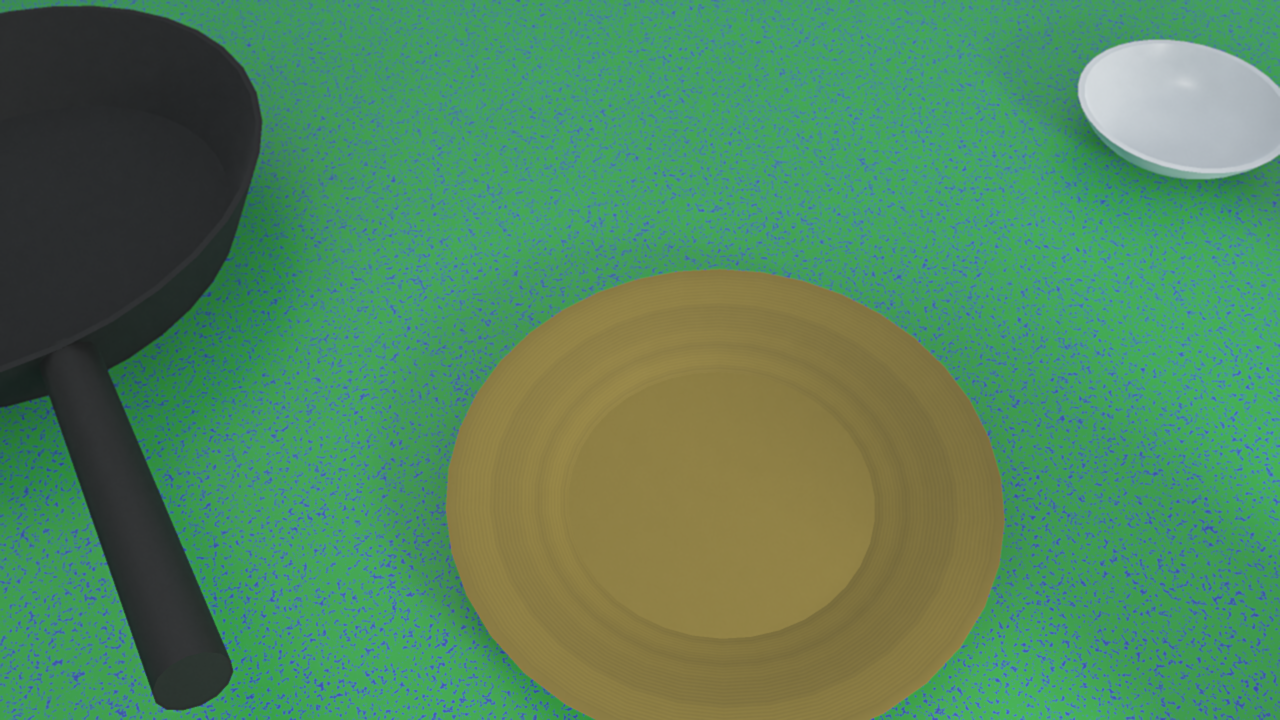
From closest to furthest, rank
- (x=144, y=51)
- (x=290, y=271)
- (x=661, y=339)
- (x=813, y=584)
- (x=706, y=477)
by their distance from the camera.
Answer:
(x=813, y=584) < (x=706, y=477) < (x=661, y=339) < (x=290, y=271) < (x=144, y=51)

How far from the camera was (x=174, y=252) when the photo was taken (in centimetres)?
49.6

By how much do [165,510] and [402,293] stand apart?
157 mm

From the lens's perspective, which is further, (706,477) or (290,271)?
(290,271)

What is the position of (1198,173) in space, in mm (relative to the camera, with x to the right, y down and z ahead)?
(248, -83, 485)

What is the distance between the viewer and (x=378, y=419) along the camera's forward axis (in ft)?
1.448

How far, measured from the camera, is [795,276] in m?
0.482

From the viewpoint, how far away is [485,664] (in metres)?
0.377

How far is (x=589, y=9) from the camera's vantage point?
607 millimetres

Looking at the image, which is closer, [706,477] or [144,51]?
[706,477]

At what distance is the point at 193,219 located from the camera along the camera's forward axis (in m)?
0.509

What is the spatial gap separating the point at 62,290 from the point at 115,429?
0.141 metres

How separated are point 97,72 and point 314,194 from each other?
14.0 cm

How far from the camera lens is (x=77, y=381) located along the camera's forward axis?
395 millimetres

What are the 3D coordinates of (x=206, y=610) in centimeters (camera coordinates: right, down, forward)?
(-12.8, 7.4, 32.3)

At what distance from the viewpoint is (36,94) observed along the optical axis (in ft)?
1.827

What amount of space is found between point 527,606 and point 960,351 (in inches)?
8.22

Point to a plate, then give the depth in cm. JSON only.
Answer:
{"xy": [725, 504], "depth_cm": 40.9}
